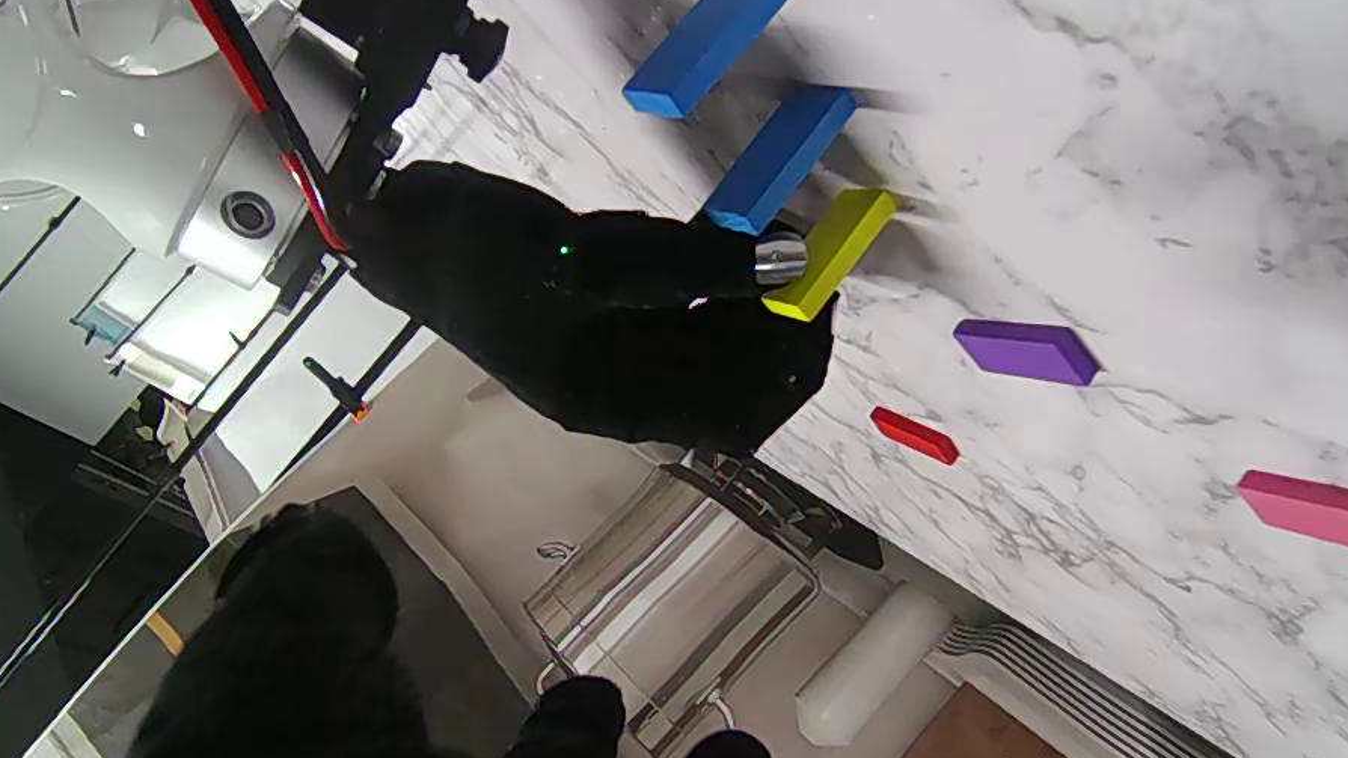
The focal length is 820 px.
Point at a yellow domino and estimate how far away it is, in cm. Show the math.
Position in the image: (831, 252)
Edge pixels: (782, 316), (878, 188)
Apparent size = sqrt((878 - 782)**2 + (316 - 188)**2) = 160 px
Physical size ~ 4.6 cm
Depth = focal length * physical size / apparent size = 820 * 4.6 / 160 = 23.6 cm
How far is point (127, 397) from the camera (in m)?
4.542
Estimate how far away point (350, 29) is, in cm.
21.7
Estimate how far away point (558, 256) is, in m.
0.226
